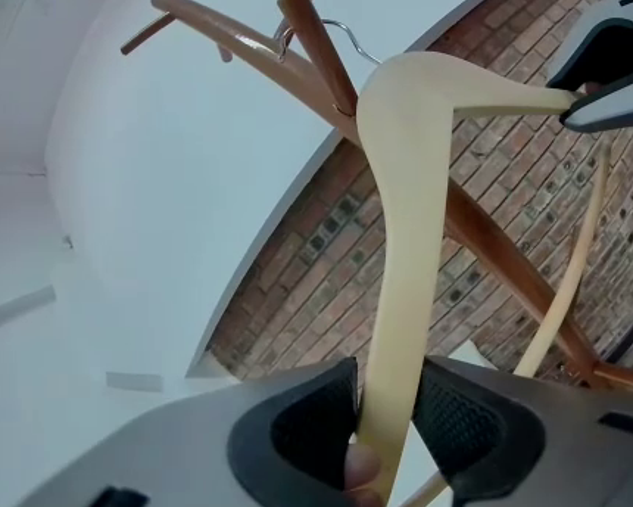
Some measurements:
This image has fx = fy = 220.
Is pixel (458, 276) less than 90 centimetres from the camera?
yes
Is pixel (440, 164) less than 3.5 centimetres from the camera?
no
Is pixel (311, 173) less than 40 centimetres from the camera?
no
